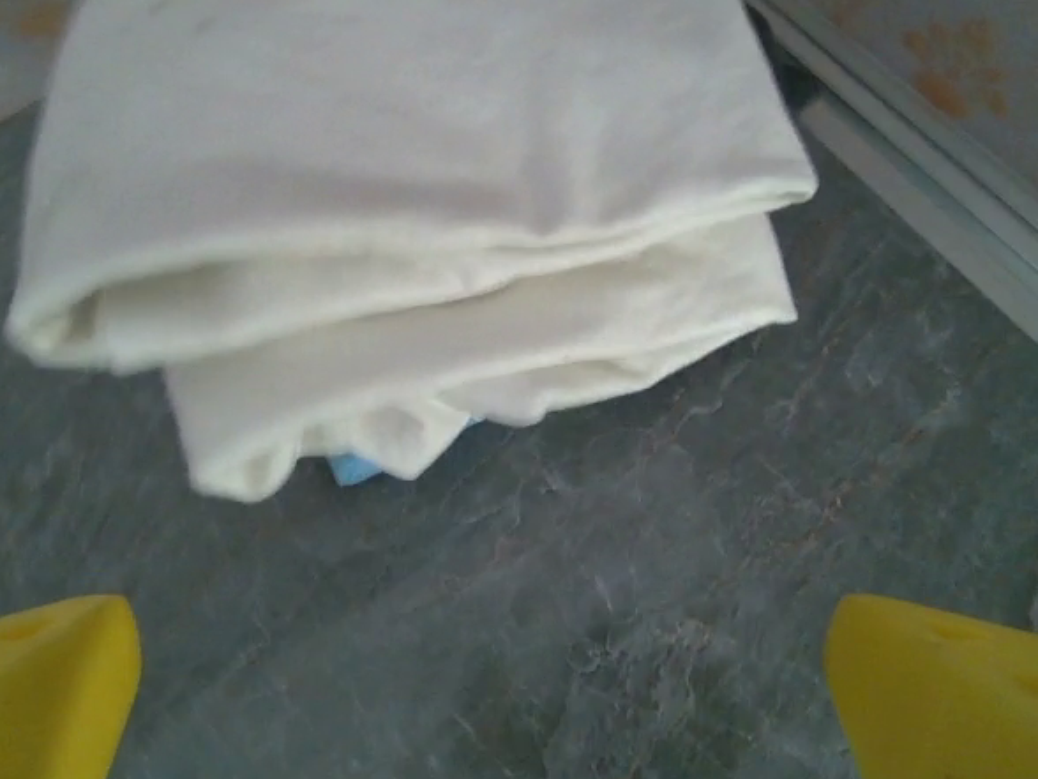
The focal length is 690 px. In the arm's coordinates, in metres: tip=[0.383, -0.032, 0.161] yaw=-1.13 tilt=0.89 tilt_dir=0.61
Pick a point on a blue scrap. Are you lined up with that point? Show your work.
Blue scrap: at (353, 467)
Spot straight below the gripper: (572, 655)
Error right in the picture ≈ -0.067 m
Error up in the picture ≈ 0.057 m
Picture right, in the arm's axes = (cos(yaw), sin(yaw)) = (cos(-1.13), sin(-1.13)) = (0.427, -0.904)
Picture up, in the arm's axes = (-sin(yaw), cos(yaw)) = (0.904, 0.427)
Move = error right × picture right + error up × picture up = -0.067 × (0.427, -0.904) + 0.057 × (0.904, 0.427) = (0.023, 0.085) m
Target = tip + move = (0.383, -0.032) + (0.023, 0.085) = (0.406, 0.053) m
Distance to move = √(0.023² + 0.085²) = 0.088 m
Lined up (within 0.02 m)? 0.088 ≥ 0.02, so no
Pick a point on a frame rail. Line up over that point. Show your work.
Frame rail: at (897, 128)
Spot straight below the gripper: (572, 655)
Error right in the picture ≈ 0.155 m
Error up in the picture ≈ 0.218 m
Picture right, in the arm's axes = (cos(yaw), sin(yaw)) = (cos(-1.13), sin(-1.13)) = (0.427, -0.904)
Picture up, in the arm's axes = (-sin(yaw), cos(yaw)) = (0.904, 0.427)
Move = error right × picture right + error up × picture up = 0.155 × (0.427, -0.904) + 0.218 × (0.904, 0.427) = (0.263, -0.047) m
Target = tip + move = (0.383, -0.032) + (0.263, -0.047) = (0.646, -0.079) m
Distance to move = √(0.263² + (-0.047)²) = 0.267 m
Already lined up (within 0.02 m)? 0.267 ≥ 0.02, so no
